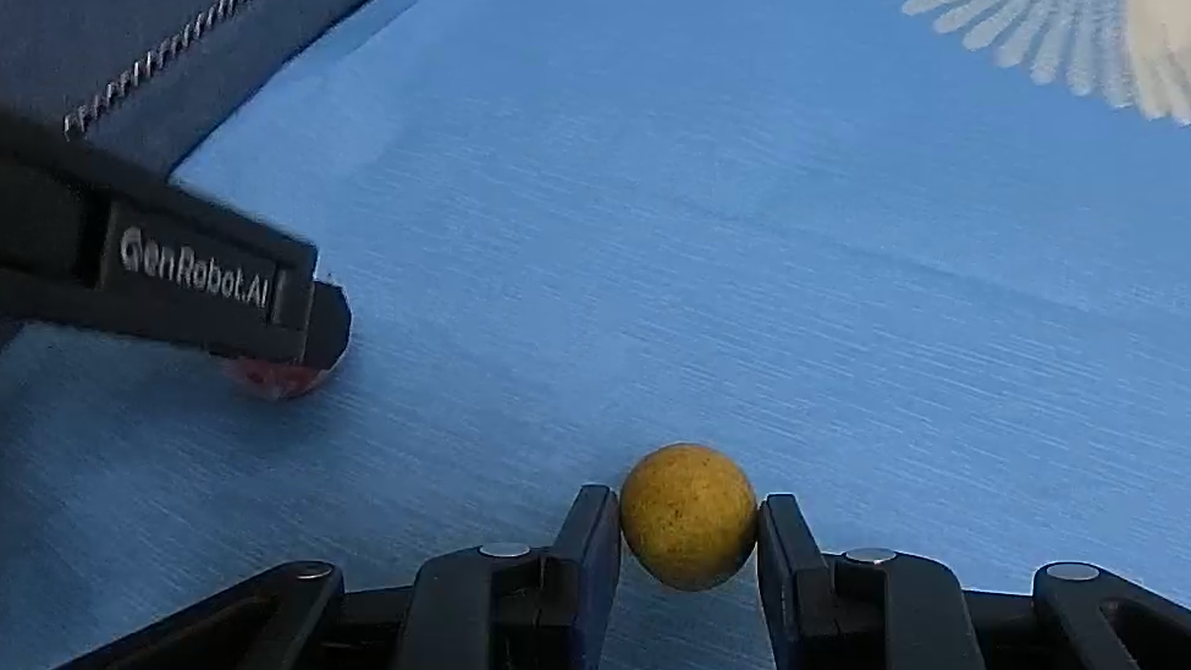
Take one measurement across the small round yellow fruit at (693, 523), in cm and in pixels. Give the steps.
Actual size ~ 2.3 cm
Edges: (653, 452), (725, 580)
Size in pixels = sqrt((725 - 653)**2 + (580 - 452)**2) = 147 px
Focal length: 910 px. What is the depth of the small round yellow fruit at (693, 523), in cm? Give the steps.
Depth = focal length * actual size / size in pixels = 910 * 2.3 / 147 = 14.2 cm
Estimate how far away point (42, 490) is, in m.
0.184
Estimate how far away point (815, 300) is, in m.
0.241
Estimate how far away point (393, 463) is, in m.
0.201
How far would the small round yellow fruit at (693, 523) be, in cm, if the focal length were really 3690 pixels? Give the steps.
Depth = focal length * actual size / size in pixels = 3690 * 2.3 / 147 = 57.7 cm
